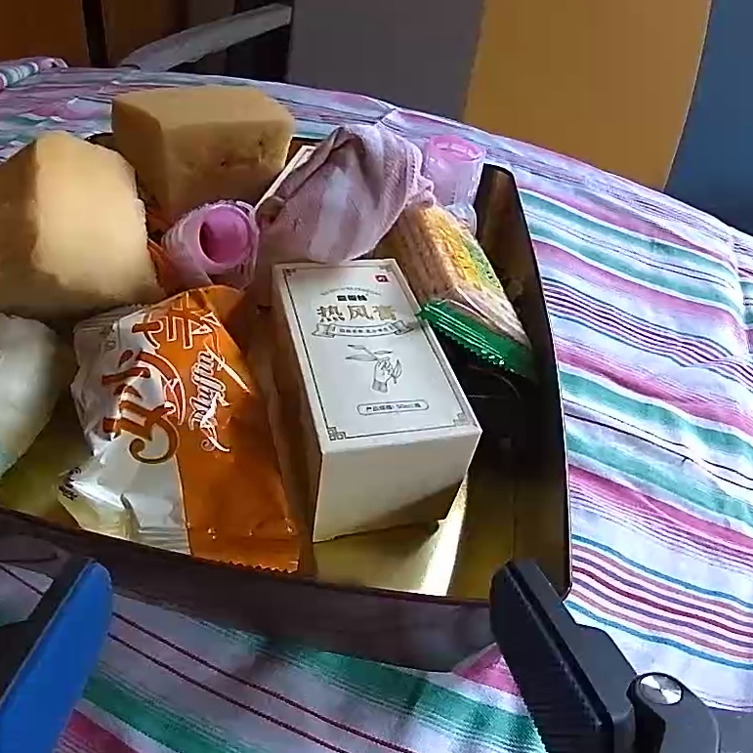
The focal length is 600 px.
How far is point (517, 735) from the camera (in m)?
0.16
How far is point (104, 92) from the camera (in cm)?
57.3
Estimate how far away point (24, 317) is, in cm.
23.7
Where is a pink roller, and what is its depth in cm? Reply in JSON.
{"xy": [211, 246], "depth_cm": 24.1}
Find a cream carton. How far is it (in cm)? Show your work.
Position in the image: (379, 418)
Edge pixels: (284, 405), (453, 376)
Size in pixels = √((453 − 284)² + (405 − 376)²) = 171 px
Real size ≈ 5.5 cm
Depth = focal length × real size ÷ size in pixels = 600 × 5.5 ÷ 171 = 19.3 cm
